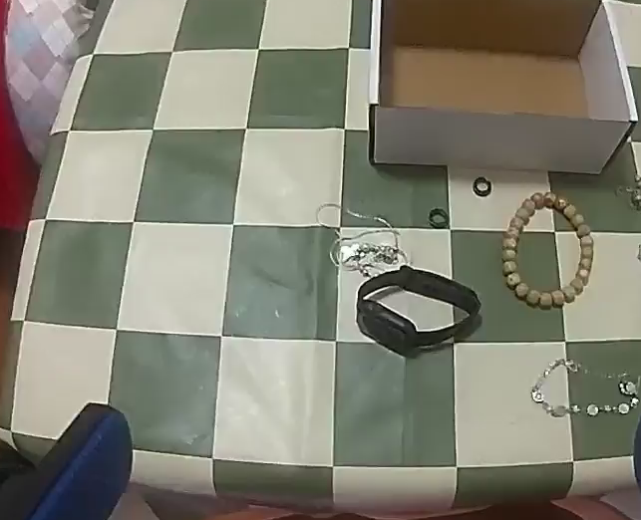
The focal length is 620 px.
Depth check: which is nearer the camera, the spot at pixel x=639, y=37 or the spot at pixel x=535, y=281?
The spot at pixel x=535, y=281.
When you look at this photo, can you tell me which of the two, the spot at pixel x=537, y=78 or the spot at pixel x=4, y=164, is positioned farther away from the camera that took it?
The spot at pixel x=4, y=164, it's more distant.
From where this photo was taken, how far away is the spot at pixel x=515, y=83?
Around 0.456 m.
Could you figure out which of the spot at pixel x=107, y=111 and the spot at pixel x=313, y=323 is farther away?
The spot at pixel x=107, y=111 is further away.
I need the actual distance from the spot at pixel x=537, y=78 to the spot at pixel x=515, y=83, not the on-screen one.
About 0.020 m.
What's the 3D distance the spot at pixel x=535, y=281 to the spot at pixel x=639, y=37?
Straight line: 0.268 m.
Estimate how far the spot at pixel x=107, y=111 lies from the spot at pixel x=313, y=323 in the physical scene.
It comes to 0.247 m.
